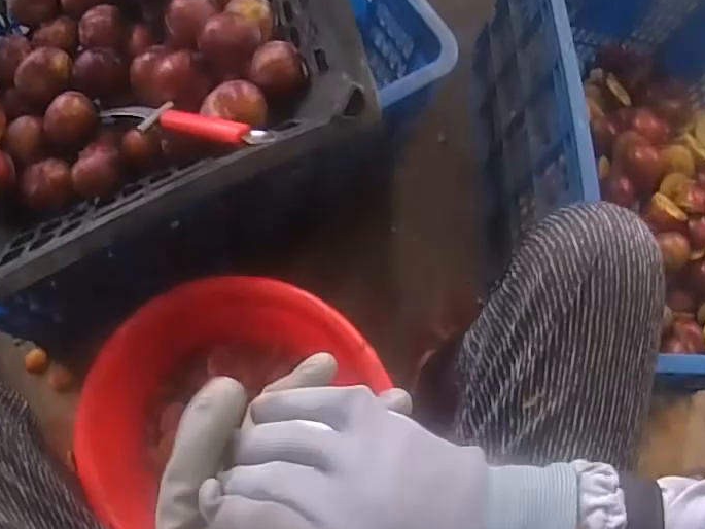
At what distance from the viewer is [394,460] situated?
23.2cm

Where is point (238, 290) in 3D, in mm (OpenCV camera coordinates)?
(-100, 22, 551)

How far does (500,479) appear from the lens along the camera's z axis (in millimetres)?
254

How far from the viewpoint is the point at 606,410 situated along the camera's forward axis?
0.354 meters

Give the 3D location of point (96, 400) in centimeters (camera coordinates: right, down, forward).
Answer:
(-22.4, 11.3, 51.0)

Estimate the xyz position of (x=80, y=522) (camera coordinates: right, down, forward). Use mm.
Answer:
(-177, 161, 355)

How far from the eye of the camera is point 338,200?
29.91 inches

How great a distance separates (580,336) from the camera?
359 millimetres

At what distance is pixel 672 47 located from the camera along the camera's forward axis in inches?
33.55

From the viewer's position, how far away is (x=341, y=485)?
0.226m

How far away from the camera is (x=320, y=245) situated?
81.1 centimetres

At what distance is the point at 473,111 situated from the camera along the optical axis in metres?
0.892
